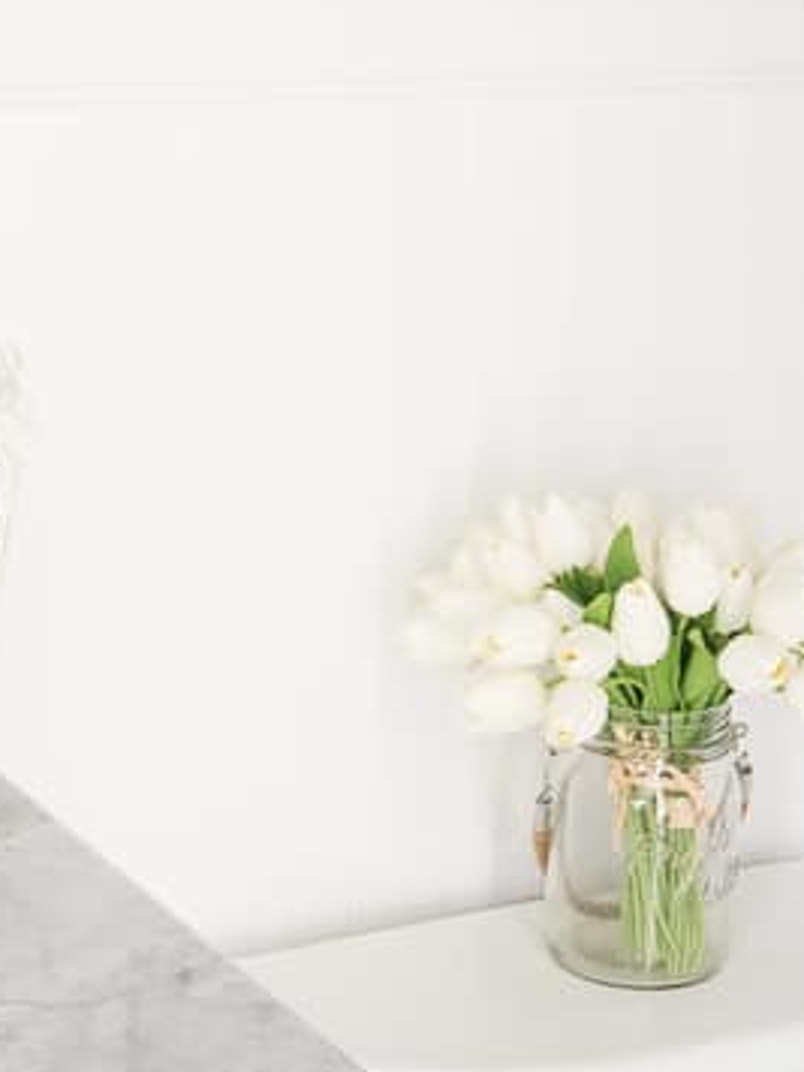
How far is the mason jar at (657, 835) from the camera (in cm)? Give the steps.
Edge pixels: (644, 724), (644, 991)
Physical span ≈ 15.5 cm
Apparent span = 991 - 724 = 267 px
Focal length ≈ 2660 px
Depth = focal length · physical span / apparent span = 2660 · 15.5 / 267 = 154.4 cm
